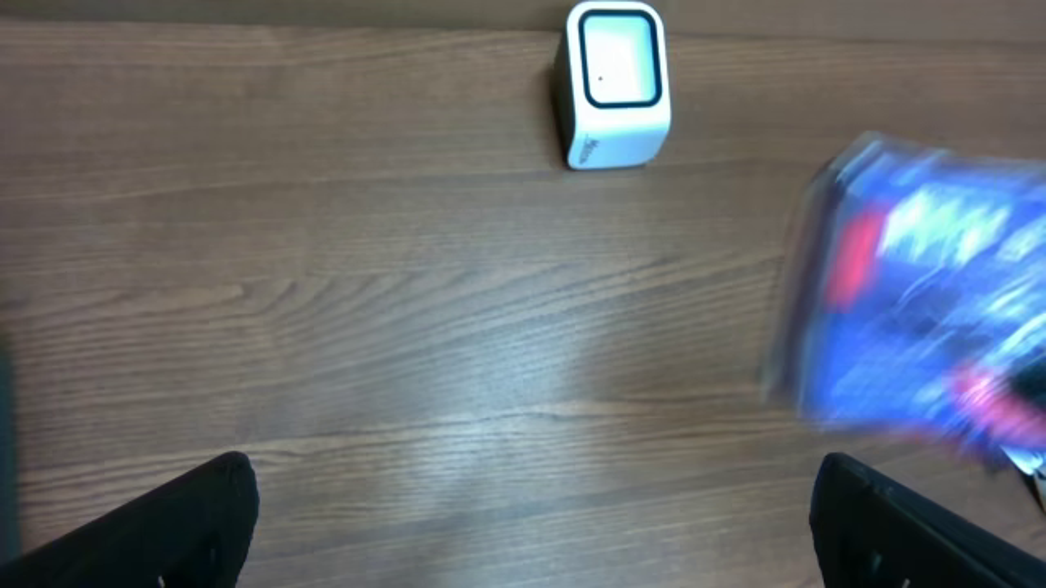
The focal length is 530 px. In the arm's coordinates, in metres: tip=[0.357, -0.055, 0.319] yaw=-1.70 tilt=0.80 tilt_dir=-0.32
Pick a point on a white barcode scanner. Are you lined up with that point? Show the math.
White barcode scanner: pixel (612, 57)
Going straight down, the gripper lands at: (440, 477)
Offset right in the picture ≈ 0.121 m
Offset up in the picture ≈ 0.338 m
Picture right, in the arm's axes = (cos(yaw), sin(yaw)) = (cos(-1.70), sin(-1.70)) = (-0.129, -0.992)
Picture up, in the arm's axes = (-sin(yaw), cos(yaw)) = (0.992, -0.129)
Move = offset right * picture right + offset up * picture up = 0.121 * (-0.129, -0.992) + 0.338 * (0.992, -0.129) = (0.320, -0.164) m
Target = tip + move = (0.357, -0.055) + (0.320, -0.164) = (0.677, -0.219) m
Length of the move = sqrt(0.320^2 + (-0.164)^2) = 0.360 m
Lined up (within 0.02 m)? 0.360 >= 0.02, so no
